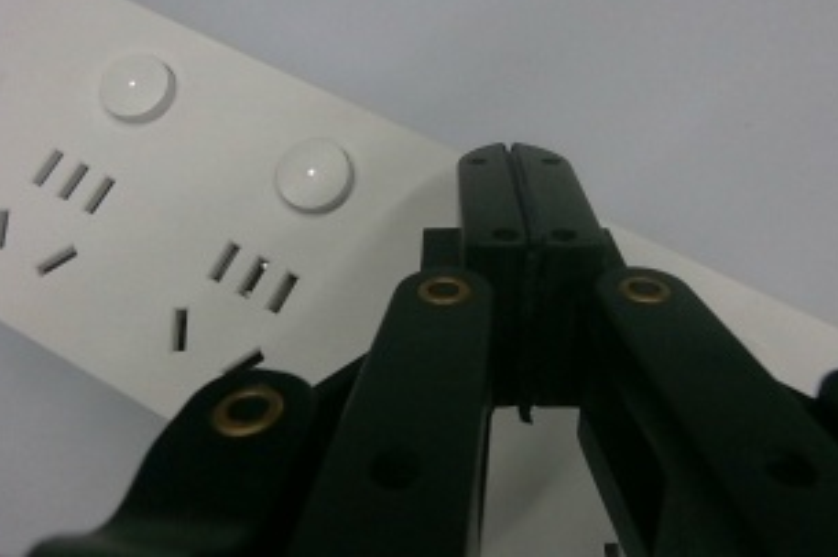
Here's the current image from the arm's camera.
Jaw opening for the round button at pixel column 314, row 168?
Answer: 0.014 m
